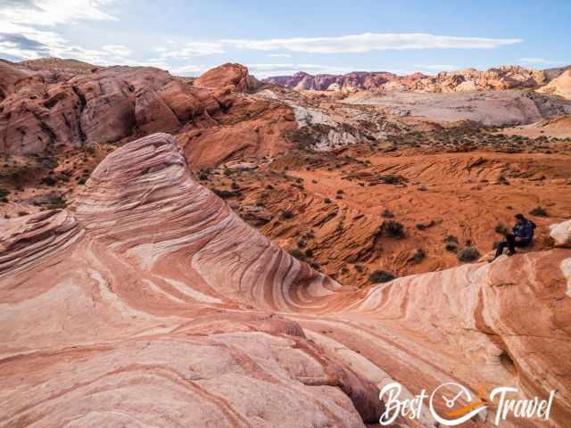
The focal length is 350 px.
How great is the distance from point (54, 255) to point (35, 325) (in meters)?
1.92

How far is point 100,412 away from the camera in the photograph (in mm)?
2422

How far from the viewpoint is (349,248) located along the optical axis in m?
14.5

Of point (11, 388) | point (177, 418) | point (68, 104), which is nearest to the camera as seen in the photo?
point (177, 418)

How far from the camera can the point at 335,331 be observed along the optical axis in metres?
5.95

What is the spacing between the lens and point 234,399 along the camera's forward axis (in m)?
2.74

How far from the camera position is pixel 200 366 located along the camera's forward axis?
309 centimetres

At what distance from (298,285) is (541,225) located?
10576 mm

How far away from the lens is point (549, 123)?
4206 cm

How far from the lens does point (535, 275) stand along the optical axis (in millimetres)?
5523

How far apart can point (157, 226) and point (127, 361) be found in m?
5.17

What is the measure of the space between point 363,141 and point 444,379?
35492 millimetres

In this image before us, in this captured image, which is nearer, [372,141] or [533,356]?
[533,356]

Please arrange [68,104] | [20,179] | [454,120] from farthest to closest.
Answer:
1. [454,120]
2. [68,104]
3. [20,179]

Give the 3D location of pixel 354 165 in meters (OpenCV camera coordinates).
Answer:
(5.26, -3.70, 26.84)

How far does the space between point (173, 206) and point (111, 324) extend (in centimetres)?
383

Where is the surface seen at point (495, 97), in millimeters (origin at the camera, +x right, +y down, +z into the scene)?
(38185, -21160, 64125)

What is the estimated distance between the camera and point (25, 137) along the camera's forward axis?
1219 inches

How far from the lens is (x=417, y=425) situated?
12.7 feet

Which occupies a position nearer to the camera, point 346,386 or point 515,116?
point 346,386

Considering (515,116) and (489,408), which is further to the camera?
(515,116)

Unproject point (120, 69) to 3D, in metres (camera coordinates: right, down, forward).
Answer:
(-19.55, -17.22, 41.91)

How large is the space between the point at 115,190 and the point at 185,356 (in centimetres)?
636
